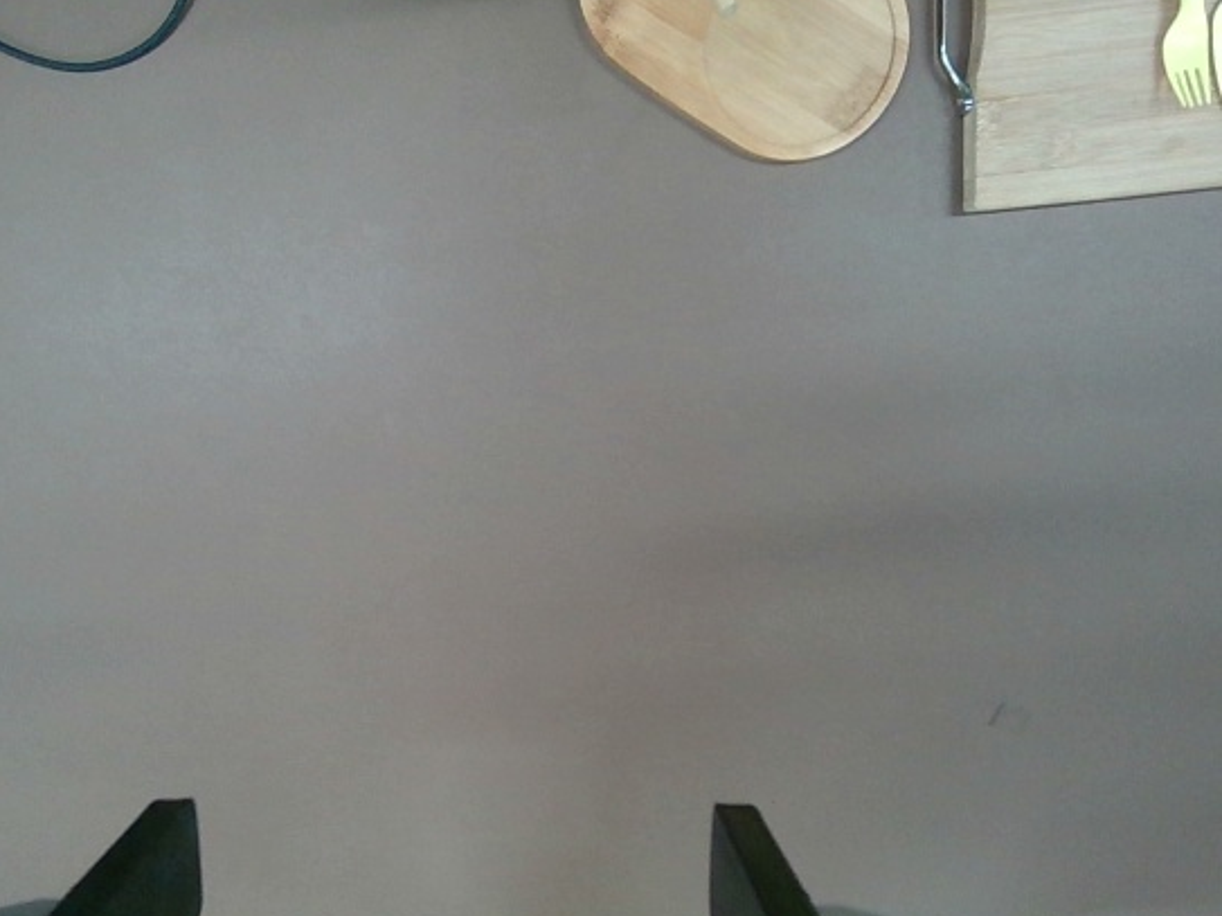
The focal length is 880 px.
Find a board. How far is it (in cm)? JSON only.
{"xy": [1097, 91], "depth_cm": 53.8}
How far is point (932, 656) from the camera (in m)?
0.637
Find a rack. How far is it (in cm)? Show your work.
Pixel: (750, 57)
Opposite edges: (617, 68), (903, 68)
Span in pixels = 903 - 617 = 286 px
Physical span ≈ 18.1 cm
Depth = focal length × physical span / span in pixels = 880 × 18.1 / 286 = 55.7 cm
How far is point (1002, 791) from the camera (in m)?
0.656
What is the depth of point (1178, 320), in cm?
58.0
